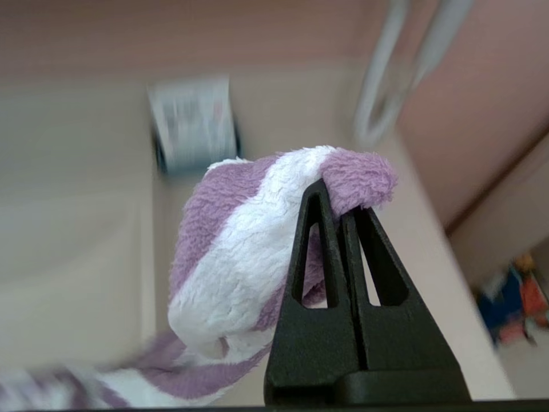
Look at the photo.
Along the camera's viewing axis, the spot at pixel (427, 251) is 48 centimeters out.
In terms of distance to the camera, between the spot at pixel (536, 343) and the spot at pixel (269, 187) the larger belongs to the spot at pixel (536, 343).
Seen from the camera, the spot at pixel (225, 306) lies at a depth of 14 centimeters.
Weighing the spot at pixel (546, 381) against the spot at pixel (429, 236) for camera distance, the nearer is the spot at pixel (429, 236).
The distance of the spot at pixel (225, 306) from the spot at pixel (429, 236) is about 42 centimeters.
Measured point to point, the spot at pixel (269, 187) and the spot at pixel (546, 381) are 138 centimeters apart.
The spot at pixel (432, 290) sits 45 centimeters from the camera.
